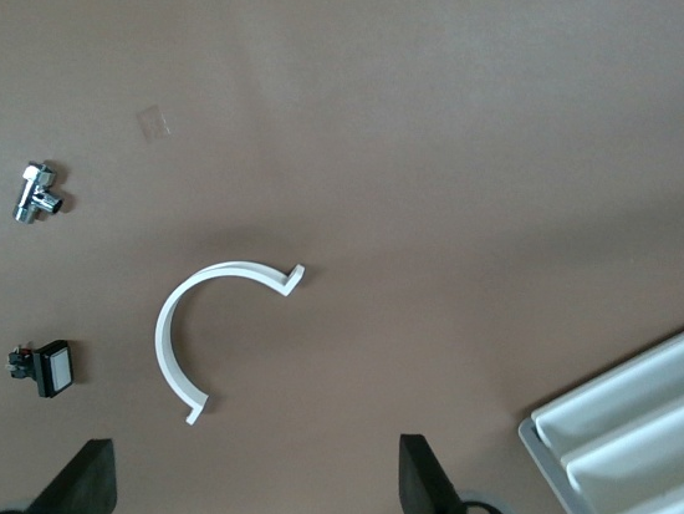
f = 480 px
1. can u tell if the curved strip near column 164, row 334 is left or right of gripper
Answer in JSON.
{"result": "left"}
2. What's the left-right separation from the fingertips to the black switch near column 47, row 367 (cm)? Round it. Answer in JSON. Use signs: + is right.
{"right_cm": -23}
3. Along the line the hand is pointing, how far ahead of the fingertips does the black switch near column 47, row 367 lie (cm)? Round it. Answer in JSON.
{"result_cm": 31}
